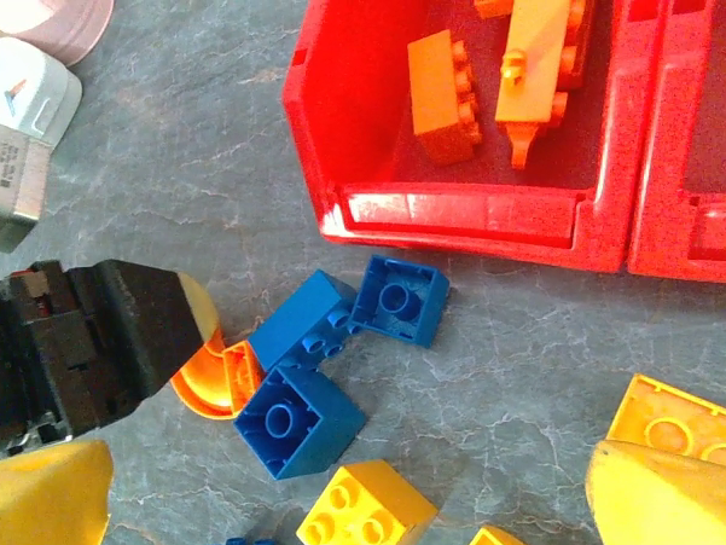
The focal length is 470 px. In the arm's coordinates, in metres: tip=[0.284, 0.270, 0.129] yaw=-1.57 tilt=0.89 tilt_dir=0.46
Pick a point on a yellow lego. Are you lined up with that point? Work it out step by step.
Yellow lego: pixel (365, 520)
Where the gripper would land if it went straight down: (486, 452)
Offset right in the image ≈ -0.032 m
Offset up in the image ≈ -0.022 m
Image right, in the arm's axes = (cos(yaw), sin(yaw)) = (cos(-1.57), sin(-1.57)) = (0.001, -1.000)
Image up, in the arm's axes = (-sin(yaw), cos(yaw)) = (1.000, 0.001)
Move = offset right × image right + offset up × image up = -0.032 × (0.001, -1.000) + (-0.022) × (1.000, 0.001) = (-0.022, 0.032) m
Goal = tip + move = (0.284, 0.270) + (-0.022, 0.032) = (0.262, 0.302) m
Length of the move = √((-0.022)² + 0.032²) = 0.039 m
Lined up (within 0.02 m)? 0.039 ≥ 0.02, so no
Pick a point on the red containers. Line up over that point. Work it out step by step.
Red containers: pixel (465, 218)
Where the gripper would land if it went straight down: (486, 452)
Offset right in the image ≈ 0.010 m (measured in the arm's xy plane; from this camera angle, the point appears left of the landing spot)
Offset up in the image ≈ 0.083 m
Image right, in the arm's axes = (cos(yaw), sin(yaw)) = (cos(-1.57), sin(-1.57)) = (0.001, -1.000)
Image up, in the arm's axes = (-sin(yaw), cos(yaw)) = (1.000, 0.001)
Move = offset right × image right + offset up × image up = 0.010 × (0.001, -1.000) + 0.083 × (1.000, 0.001) = (0.083, -0.010) m
Goal = tip + move = (0.284, 0.270) + (0.083, -0.010) = (0.367, 0.260) m
Length of the move = √(0.083² + (-0.010)²) = 0.084 m
Lined up before the move (within 0.02 m)? 0.084 ≥ 0.02, so no
